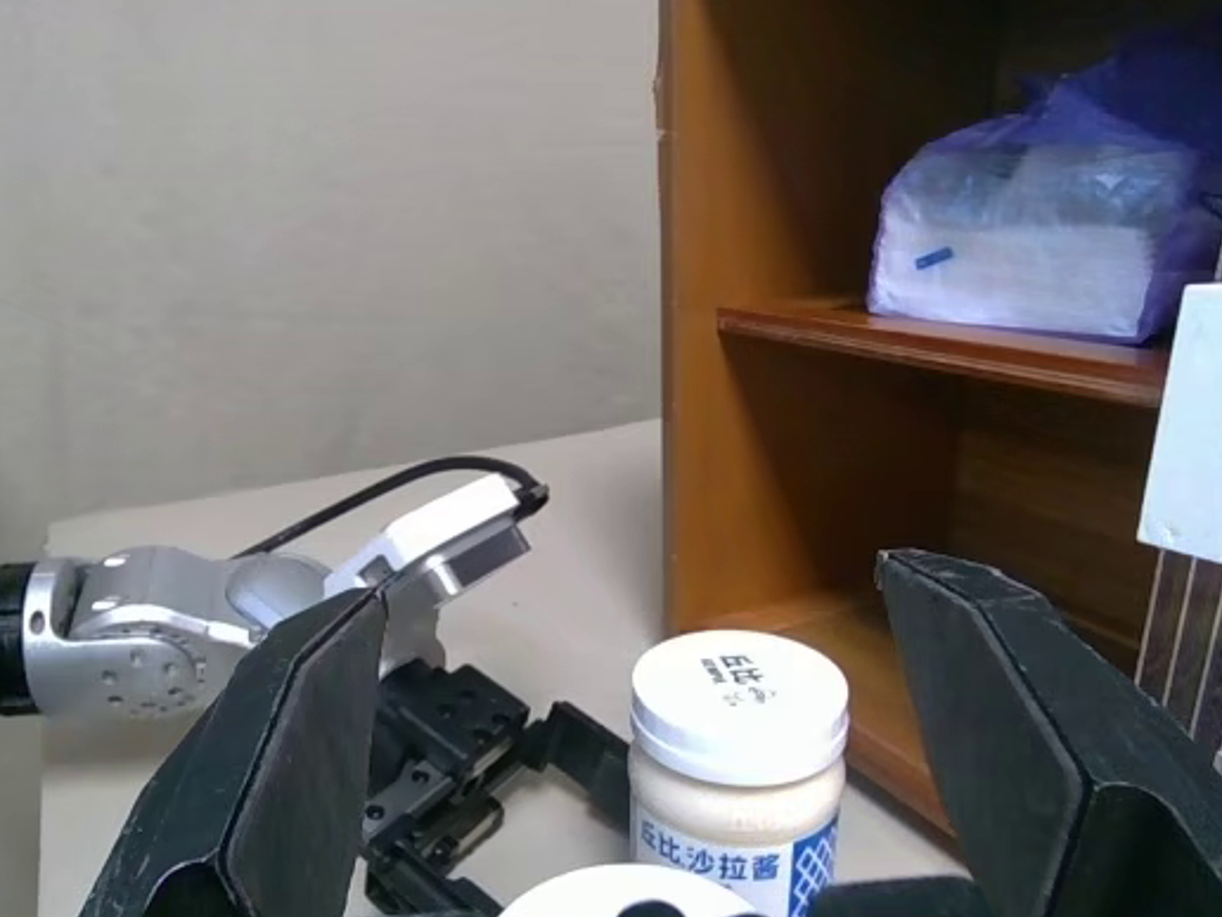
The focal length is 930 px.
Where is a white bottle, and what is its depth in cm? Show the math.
Position in the image: (742, 712)
Endpoints: (630, 781), (840, 787)
Apparent span = √((840 - 630)² + (787 - 781)²) = 210 px
Actual span ≈ 5.2 cm
Distance = focal length · actual span / apparent span = 930 · 5.2 / 210 = 23.0 cm
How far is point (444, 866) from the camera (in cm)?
28.6
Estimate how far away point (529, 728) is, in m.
0.33
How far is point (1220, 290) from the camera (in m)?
0.19
